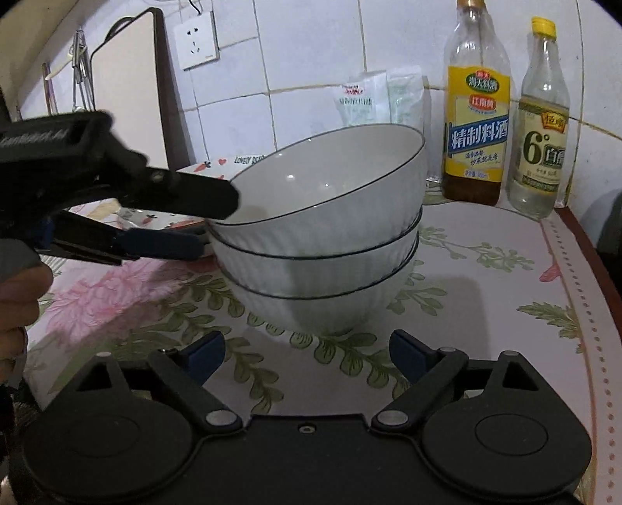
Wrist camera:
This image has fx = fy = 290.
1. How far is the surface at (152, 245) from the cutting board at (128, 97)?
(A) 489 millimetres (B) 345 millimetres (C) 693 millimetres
A
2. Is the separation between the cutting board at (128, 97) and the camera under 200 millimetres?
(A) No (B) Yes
A
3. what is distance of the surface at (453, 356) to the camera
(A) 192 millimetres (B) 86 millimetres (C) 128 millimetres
B
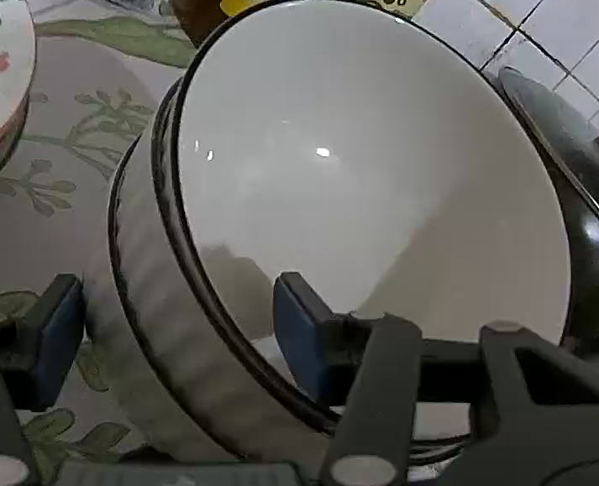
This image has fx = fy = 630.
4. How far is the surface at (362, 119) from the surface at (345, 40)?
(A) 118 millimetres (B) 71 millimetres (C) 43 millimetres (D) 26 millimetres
D
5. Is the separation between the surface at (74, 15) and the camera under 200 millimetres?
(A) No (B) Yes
A
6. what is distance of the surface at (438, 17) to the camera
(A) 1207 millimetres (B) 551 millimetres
B
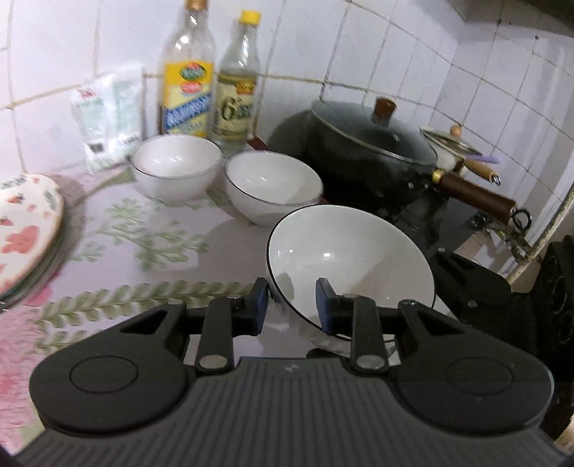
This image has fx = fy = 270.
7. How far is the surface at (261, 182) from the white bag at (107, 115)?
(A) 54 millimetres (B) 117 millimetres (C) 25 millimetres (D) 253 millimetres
D
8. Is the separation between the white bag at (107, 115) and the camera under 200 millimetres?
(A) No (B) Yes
A
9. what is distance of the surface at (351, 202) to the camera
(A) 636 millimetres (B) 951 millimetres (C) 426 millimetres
C
